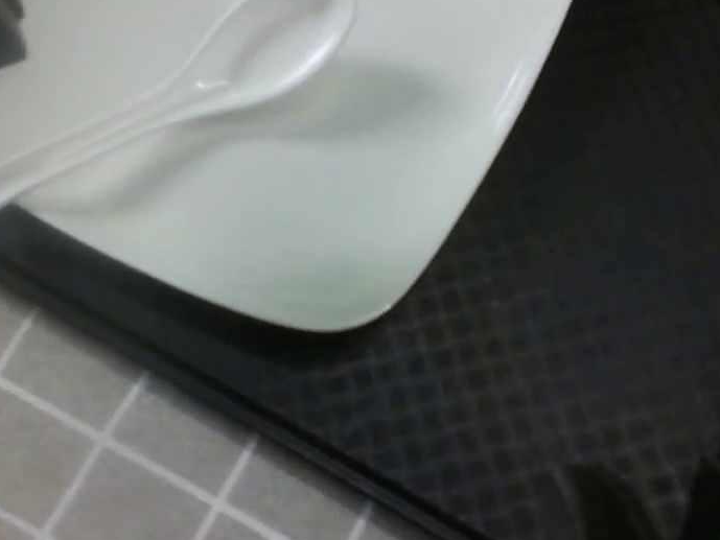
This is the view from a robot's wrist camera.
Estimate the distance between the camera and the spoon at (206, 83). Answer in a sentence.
Its depth is about 14.7 in.
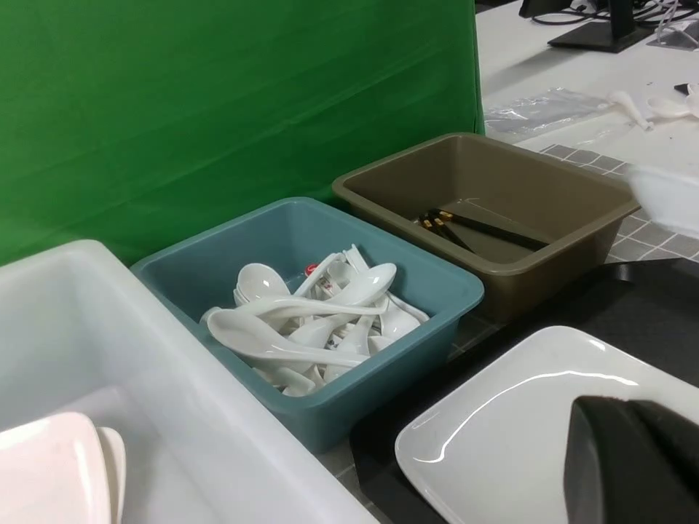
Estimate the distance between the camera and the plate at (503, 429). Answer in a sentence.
Its depth is about 21.5 in.
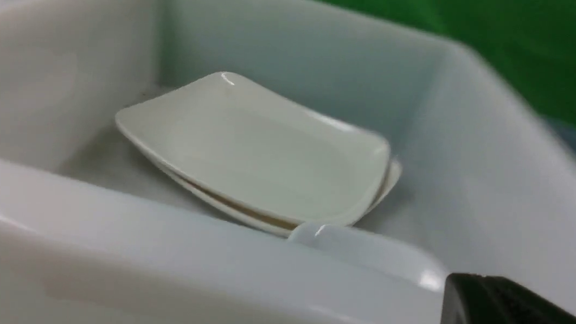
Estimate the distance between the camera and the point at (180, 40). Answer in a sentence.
Its depth is about 24.2 in.
